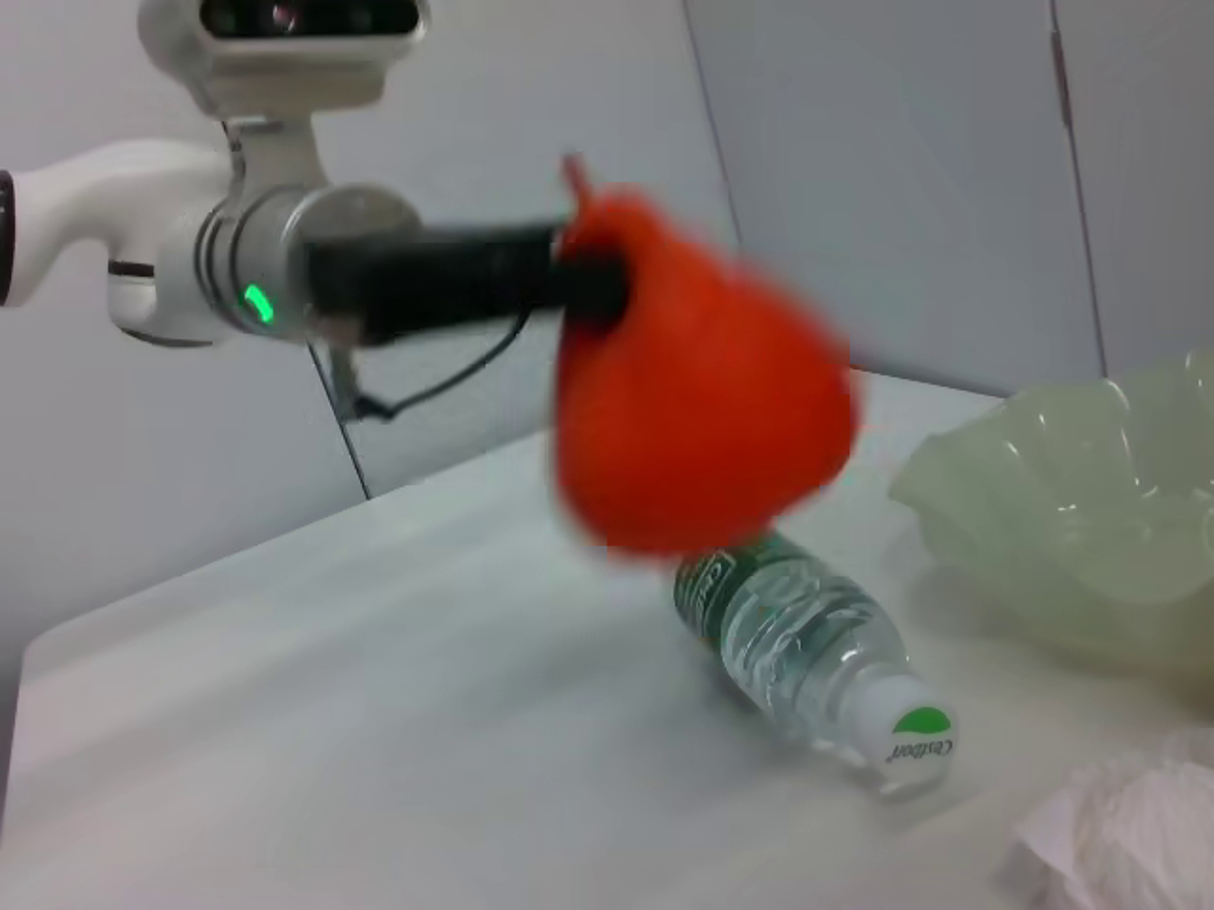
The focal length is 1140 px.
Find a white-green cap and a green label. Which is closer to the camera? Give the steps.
White-green cap: at (900, 725), depth ≈ 36.9 cm
Green label: at (710, 579), depth ≈ 47.1 cm
Depths: 36.9 < 47.1
Closer: white-green cap
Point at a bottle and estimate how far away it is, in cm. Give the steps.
Pixel: (803, 639)
Endpoints: (768, 713), (879, 607)
Size in the image = √((879 - 768)² + (713 - 607)²) = 153 px
Actual size ≈ 5.7 cm
Distance = focal length × actual size / size in the image = 1140 × 5.7 / 153 = 42.5 cm
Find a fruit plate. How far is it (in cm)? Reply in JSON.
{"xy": [1068, 501], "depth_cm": 54.6}
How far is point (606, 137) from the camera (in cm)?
90.6
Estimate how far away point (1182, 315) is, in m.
0.570
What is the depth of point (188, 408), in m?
0.835
